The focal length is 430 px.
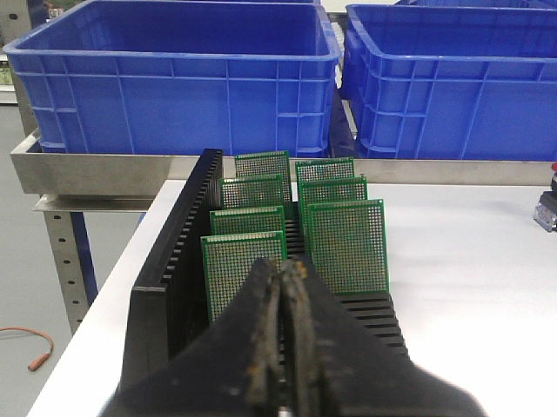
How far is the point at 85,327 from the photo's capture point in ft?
1.150

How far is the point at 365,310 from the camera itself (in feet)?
1.089

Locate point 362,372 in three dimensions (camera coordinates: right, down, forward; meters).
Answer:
(0.013, 0.028, 0.065)

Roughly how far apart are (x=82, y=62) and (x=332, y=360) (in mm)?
555

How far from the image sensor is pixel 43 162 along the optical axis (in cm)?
59.8

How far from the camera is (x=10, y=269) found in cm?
163.7

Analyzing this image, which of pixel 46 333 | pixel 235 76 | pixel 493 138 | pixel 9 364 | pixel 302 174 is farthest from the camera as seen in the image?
pixel 46 333

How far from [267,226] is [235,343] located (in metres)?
0.269

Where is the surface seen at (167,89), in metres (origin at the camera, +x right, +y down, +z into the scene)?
(-0.144, -0.129, 0.552)

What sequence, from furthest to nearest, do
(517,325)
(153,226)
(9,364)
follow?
(9,364) → (153,226) → (517,325)

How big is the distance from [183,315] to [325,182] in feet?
0.549

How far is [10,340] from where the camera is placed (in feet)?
4.322

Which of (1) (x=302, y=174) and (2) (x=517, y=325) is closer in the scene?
(2) (x=517, y=325)

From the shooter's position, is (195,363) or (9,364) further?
(9,364)

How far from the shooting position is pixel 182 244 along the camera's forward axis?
0.977ft

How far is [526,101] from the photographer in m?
0.566

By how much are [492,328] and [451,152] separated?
311 millimetres

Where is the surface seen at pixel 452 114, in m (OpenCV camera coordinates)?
(0.234, -0.101, 0.577)

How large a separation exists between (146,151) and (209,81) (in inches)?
5.63

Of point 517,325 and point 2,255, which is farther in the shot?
point 2,255

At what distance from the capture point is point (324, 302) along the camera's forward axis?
9.3 centimetres

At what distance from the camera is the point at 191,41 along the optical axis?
81.1 centimetres

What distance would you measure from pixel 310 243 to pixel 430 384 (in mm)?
286
